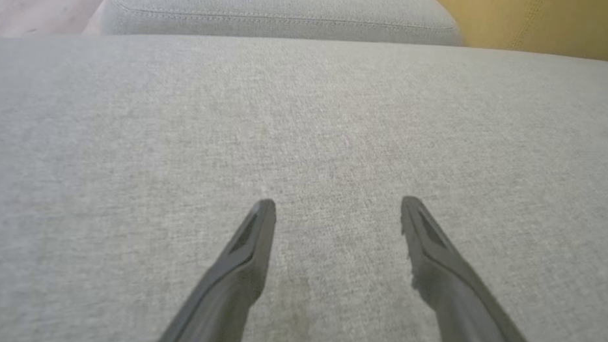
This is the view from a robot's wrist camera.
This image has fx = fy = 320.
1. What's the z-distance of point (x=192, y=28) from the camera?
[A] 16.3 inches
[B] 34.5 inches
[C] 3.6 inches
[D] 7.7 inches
[A]
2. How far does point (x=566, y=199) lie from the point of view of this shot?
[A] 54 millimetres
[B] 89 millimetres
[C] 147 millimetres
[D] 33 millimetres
[C]
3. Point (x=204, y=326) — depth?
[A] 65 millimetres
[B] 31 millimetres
[A]
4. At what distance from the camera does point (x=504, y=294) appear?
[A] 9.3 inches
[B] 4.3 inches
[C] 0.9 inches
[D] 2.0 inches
[B]
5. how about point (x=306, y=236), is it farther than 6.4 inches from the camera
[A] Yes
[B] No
[B]
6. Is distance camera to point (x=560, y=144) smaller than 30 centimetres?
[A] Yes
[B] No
[A]
